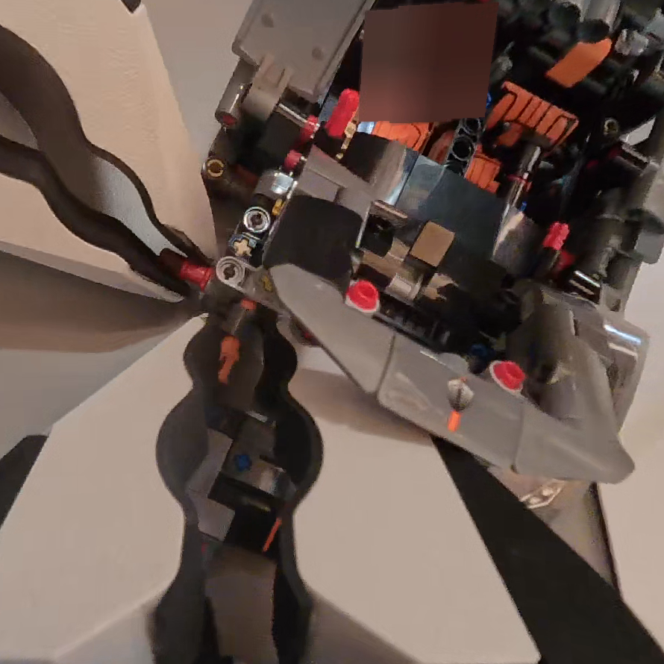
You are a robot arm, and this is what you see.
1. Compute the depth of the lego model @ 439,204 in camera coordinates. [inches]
Looks like 6.1 in.
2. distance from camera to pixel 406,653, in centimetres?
6.4 cm.
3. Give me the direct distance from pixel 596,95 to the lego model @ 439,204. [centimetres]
roughly 5.9 cm
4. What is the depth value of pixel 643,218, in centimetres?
Depth: 17.4 cm.
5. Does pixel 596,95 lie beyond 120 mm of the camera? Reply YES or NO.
YES.
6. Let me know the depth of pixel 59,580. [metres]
0.065 m from the camera.
